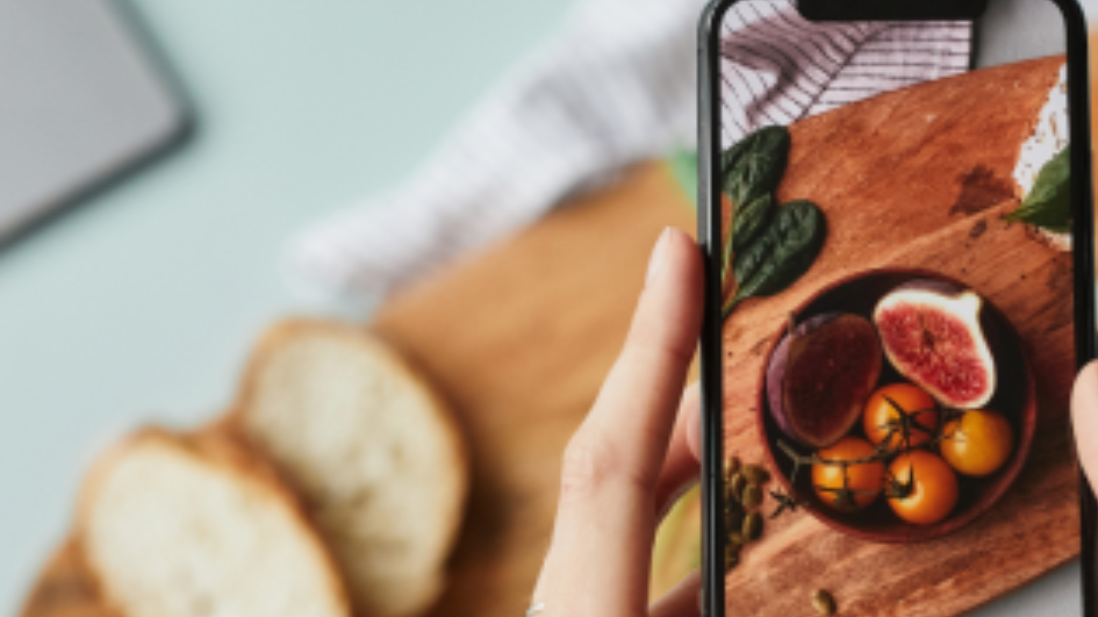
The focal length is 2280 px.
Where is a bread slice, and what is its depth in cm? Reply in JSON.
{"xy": [360, 458], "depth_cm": 61.2}
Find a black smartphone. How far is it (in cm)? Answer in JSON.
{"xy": [894, 374], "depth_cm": 43.8}
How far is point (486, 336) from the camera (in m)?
0.624
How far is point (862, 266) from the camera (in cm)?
44.1
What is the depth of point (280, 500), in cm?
59.7
